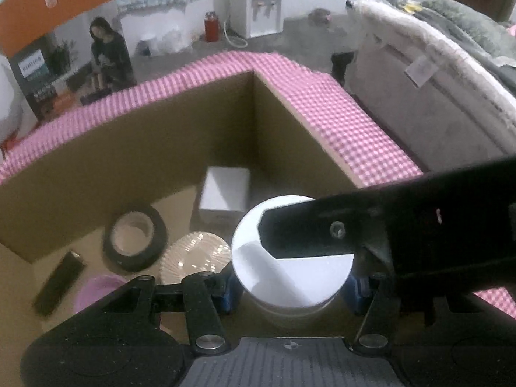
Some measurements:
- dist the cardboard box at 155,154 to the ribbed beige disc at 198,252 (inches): 4
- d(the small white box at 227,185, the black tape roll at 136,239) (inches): 4
